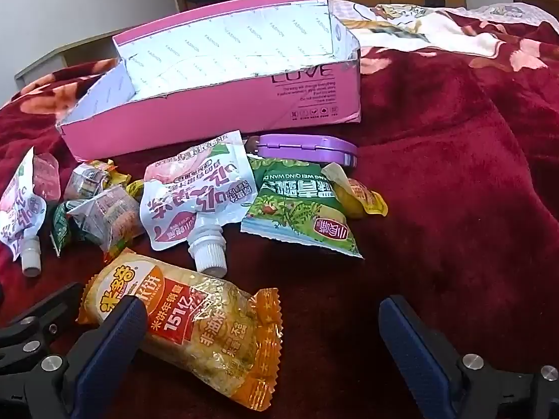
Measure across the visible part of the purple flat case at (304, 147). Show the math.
Real size: about 6.0 cm
Opposite edges: (259, 141), (357, 156)
Size in the image = sqrt((357 - 259)^2 + (156 - 141)^2) = 99 px
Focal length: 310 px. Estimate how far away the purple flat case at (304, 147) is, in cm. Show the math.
Depth = focal length * real size / size in the image = 310 * 6.0 / 99 = 18.8 cm
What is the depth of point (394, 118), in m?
0.227
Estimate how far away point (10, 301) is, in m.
0.161
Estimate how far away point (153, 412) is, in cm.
10.3
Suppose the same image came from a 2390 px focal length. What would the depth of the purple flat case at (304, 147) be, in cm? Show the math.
Depth = focal length * real size / size in the image = 2390 * 6.0 / 99 = 144.8 cm
